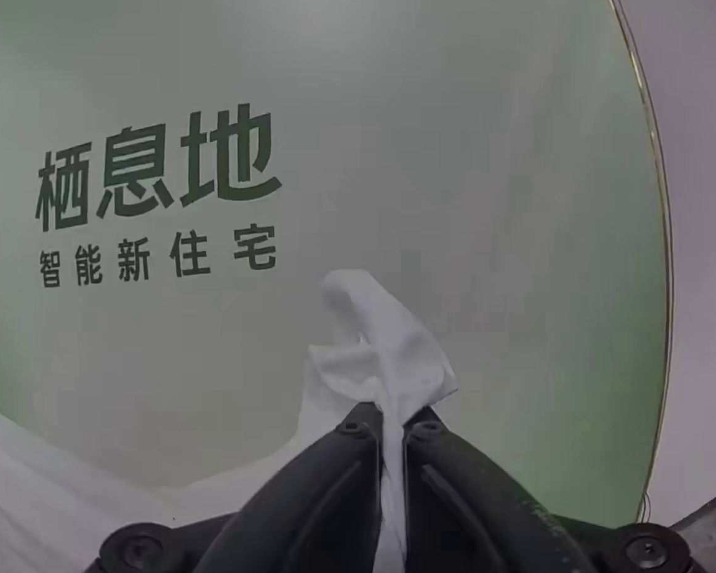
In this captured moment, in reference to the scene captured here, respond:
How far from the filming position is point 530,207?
29.9cm

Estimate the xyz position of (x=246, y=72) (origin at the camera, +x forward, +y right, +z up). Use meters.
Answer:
(0.288, -0.113, 0.201)

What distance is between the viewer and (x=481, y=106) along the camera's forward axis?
0.952 ft

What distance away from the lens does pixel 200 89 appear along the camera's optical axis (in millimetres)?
289

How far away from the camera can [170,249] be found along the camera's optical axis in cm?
30.4

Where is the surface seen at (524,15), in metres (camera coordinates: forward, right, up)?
(0.277, 0.175, 0.295)

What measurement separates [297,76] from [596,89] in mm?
322

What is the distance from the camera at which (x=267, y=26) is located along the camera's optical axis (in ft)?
0.928

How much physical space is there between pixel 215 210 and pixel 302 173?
0.286 ft

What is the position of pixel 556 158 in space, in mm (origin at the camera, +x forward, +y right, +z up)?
(294, 194, 125)

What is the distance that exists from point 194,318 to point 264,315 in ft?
0.226

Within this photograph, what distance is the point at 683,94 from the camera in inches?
27.31

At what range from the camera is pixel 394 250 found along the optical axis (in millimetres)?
303

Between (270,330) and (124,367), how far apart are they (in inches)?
6.74

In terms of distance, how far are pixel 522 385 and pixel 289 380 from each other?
222 mm

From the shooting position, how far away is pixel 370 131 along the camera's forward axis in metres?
0.294

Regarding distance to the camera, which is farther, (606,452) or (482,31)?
(606,452)

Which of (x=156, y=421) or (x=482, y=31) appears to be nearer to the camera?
(x=482, y=31)

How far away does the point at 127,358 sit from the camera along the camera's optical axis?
31.3 cm
